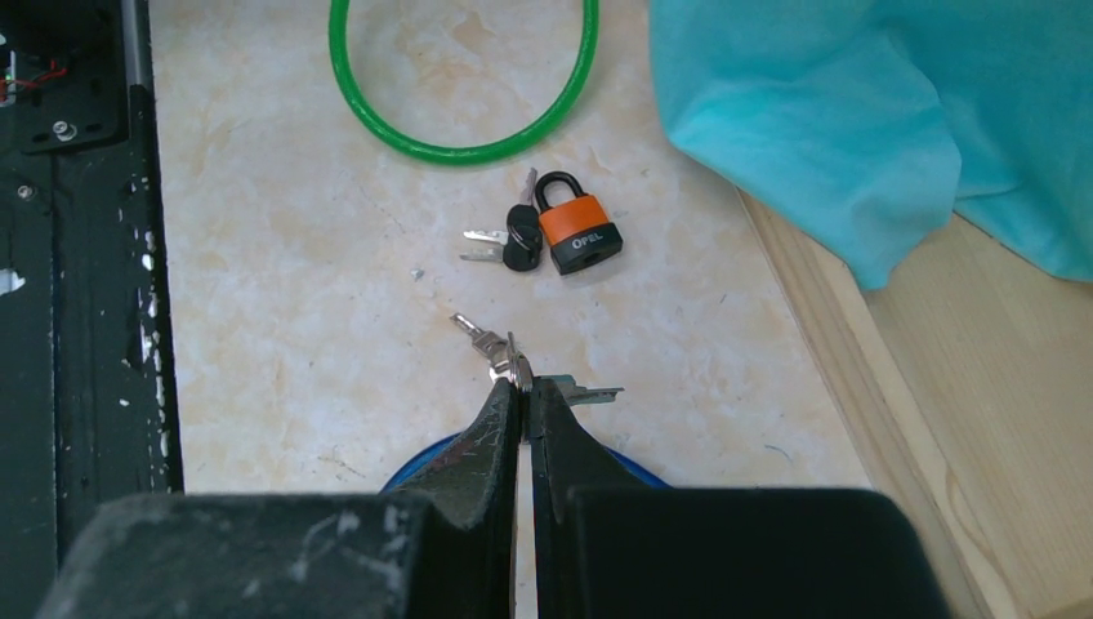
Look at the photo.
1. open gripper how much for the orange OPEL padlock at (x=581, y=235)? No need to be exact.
4 cm.
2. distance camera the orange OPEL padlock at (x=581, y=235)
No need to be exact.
36 cm.
